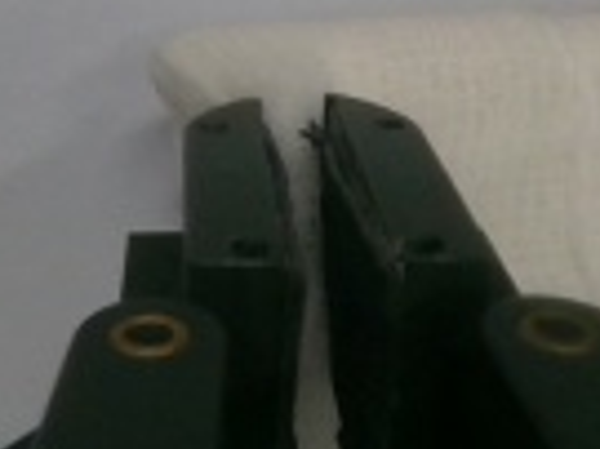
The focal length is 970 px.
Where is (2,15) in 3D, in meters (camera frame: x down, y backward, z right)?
(-0.029, -0.128, -0.041)

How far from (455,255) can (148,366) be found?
0.083 ft

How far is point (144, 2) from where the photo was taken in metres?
0.133

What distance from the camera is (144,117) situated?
12.6cm

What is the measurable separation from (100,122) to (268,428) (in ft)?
0.194

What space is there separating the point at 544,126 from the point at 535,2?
4.5cm

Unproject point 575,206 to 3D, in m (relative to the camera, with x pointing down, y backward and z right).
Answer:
(-0.002, -0.107, 0.029)

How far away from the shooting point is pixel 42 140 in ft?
0.398

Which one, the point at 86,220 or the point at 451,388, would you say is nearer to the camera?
the point at 451,388

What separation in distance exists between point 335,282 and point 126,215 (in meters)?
0.039

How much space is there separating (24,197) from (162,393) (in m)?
0.062

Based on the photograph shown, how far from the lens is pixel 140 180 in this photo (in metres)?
0.122

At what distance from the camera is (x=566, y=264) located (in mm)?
106

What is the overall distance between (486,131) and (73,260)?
51mm

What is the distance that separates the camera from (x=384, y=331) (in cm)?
7.8

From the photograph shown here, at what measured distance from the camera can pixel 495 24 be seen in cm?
12.1

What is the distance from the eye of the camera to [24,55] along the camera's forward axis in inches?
4.95

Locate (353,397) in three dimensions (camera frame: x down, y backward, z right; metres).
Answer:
(0.015, -0.087, 0.004)

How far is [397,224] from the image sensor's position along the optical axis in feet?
0.260

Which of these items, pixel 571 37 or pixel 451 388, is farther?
pixel 571 37
